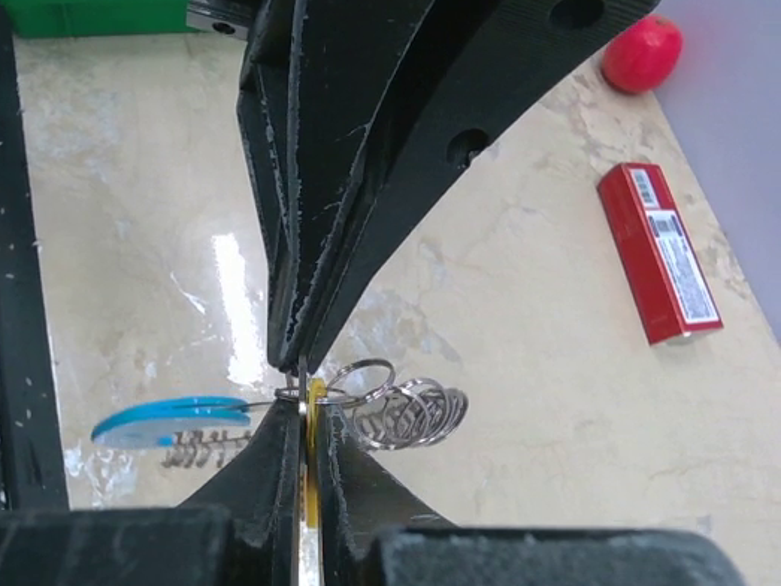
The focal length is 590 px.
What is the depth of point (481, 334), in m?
0.542
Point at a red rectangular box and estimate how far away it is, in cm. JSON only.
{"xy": [666, 278], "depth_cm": 55.5}
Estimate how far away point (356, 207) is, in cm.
12.8
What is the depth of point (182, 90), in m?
0.565
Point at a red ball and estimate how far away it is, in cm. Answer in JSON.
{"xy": [639, 60], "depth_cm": 64.4}
